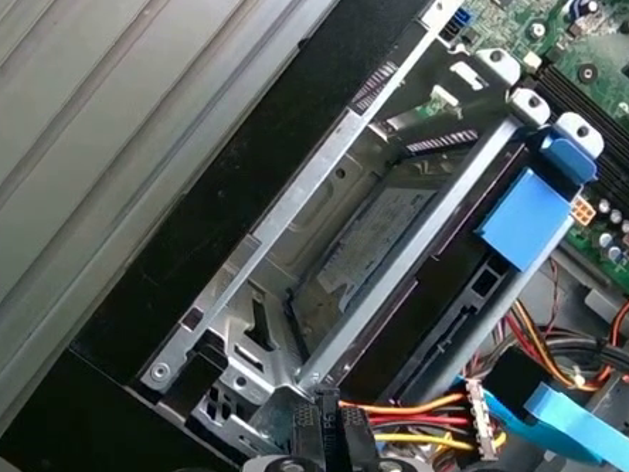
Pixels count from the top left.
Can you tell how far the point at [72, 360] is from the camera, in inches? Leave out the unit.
5.7
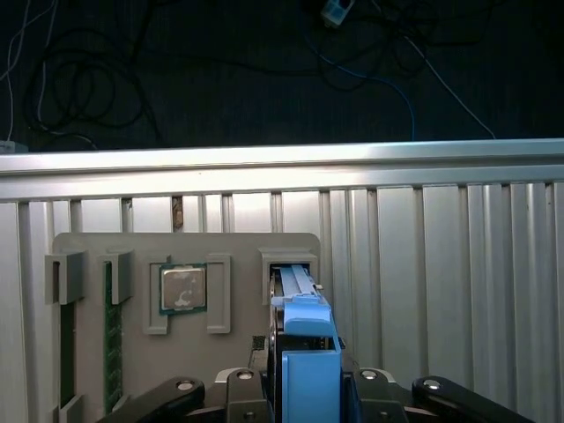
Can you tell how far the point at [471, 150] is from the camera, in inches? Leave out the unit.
11.7
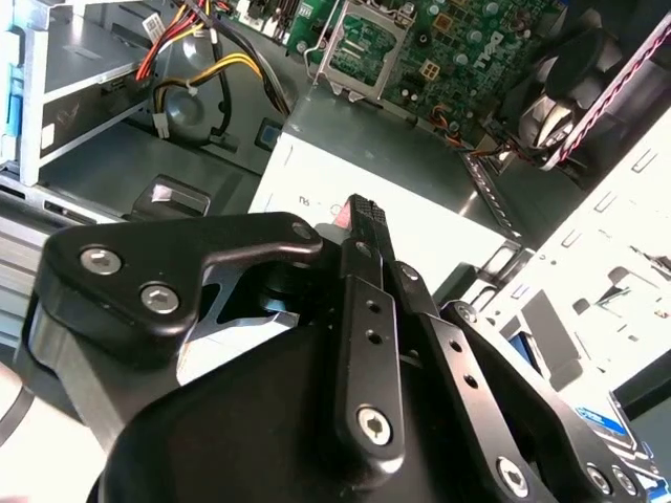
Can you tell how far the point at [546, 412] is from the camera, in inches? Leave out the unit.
3.5
